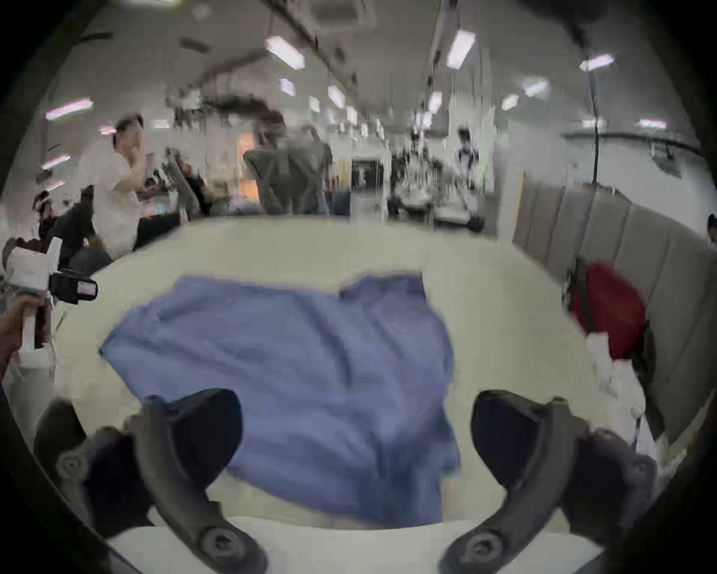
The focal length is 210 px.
Find the distance between point (203, 161) and the camera.
about 504.3 centimeters
Find the distance between point (266, 326) and the camera.
about 34.0 centimeters
Find the distance between point (216, 372) and the camera.
about 24.3 centimeters
